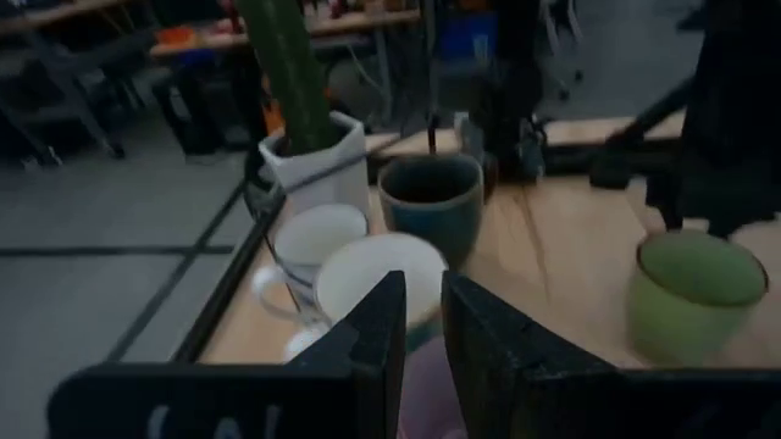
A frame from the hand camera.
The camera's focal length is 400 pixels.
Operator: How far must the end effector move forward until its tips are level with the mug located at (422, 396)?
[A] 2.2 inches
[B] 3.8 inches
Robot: [B]
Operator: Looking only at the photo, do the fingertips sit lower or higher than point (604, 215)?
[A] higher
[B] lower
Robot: [B]
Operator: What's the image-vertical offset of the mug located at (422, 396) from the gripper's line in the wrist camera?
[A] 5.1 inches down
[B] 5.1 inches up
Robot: [A]
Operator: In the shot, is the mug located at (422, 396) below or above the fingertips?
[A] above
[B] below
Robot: [B]
